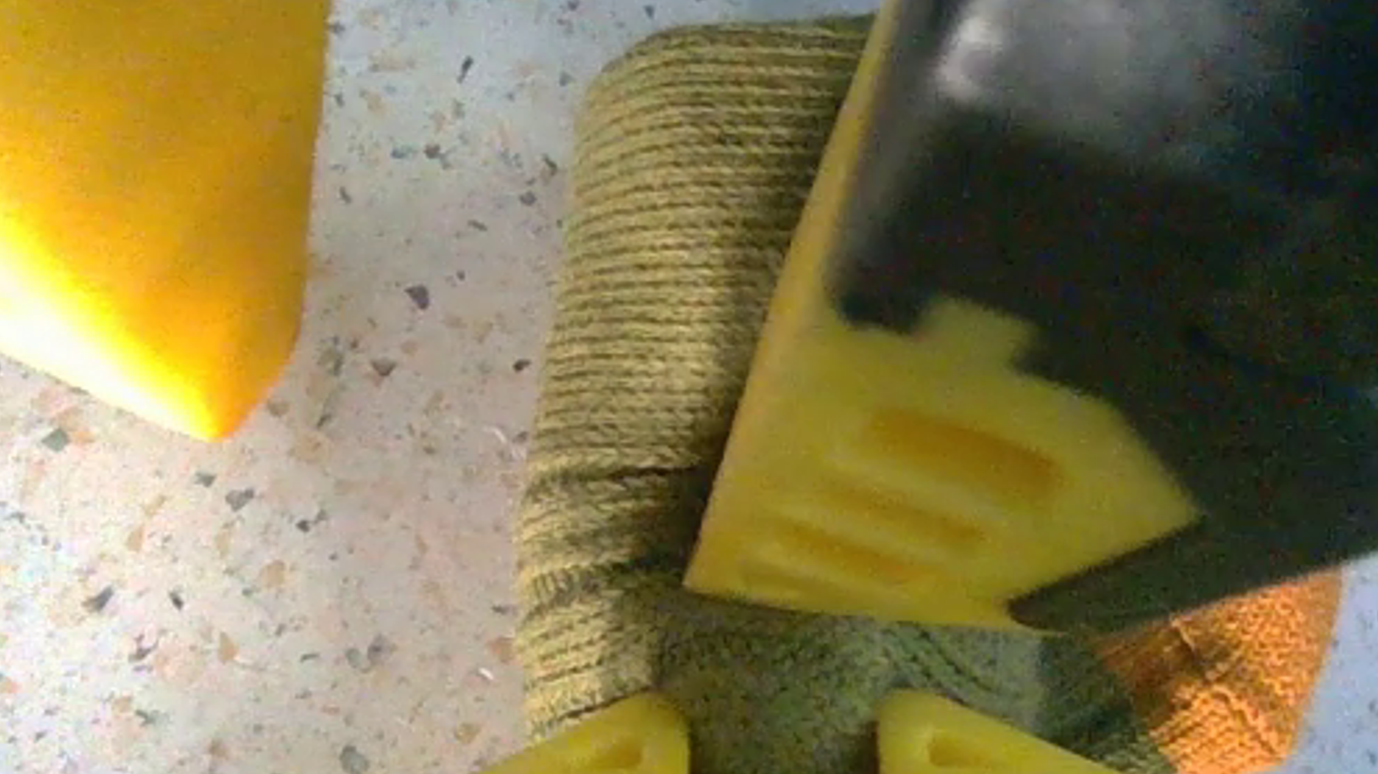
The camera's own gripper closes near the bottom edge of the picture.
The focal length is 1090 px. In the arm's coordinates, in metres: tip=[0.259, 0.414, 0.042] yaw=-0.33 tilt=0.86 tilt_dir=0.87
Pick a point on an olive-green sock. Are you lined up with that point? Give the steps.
Olive-green sock: at (644, 371)
Where the gripper would land if lowered straight down: (788, 758)
Offset right in the image ≈ -0.014 m
Offset up in the image ≈ 0.034 m
Image right, in the arm's axes = (cos(yaw), sin(yaw)) = (cos(-0.33), sin(-0.33)) = (0.946, -0.324)
Image up, in the arm's axes = (-sin(yaw), cos(yaw)) = (0.324, 0.946)
Move = offset right × image right + offset up × image up = -0.014 × (0.946, -0.324) + 0.034 × (0.324, 0.946) = (-0.002, 0.037) m
Target = tip + move = (0.259, 0.414) + (-0.002, 0.037) = (0.257, 0.451) m
Distance to move = √((-0.002)² + 0.037²) = 0.037 m
Lined up (within 0.02 m)? 0.037 ≥ 0.02, so no
